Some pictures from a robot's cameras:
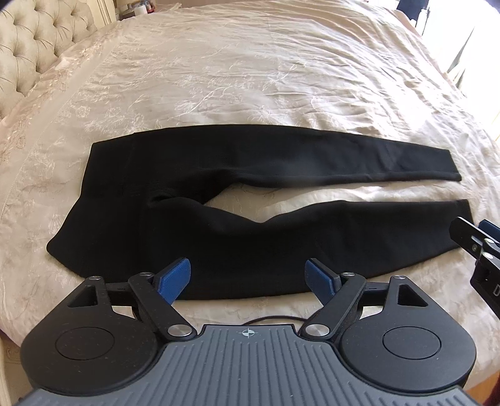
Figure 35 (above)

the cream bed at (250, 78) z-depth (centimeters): 53
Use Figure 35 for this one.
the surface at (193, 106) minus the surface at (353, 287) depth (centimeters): 40
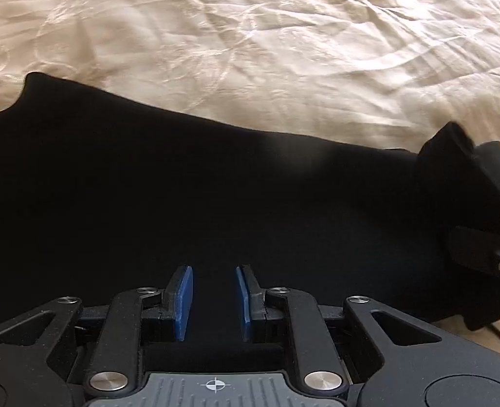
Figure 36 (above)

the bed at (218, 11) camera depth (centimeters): 29
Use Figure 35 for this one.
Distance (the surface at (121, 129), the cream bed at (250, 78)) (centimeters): 35
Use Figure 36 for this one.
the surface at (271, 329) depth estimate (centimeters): 9
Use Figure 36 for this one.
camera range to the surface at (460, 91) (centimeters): 30
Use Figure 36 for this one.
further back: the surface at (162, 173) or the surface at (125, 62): surface at (125, 62)
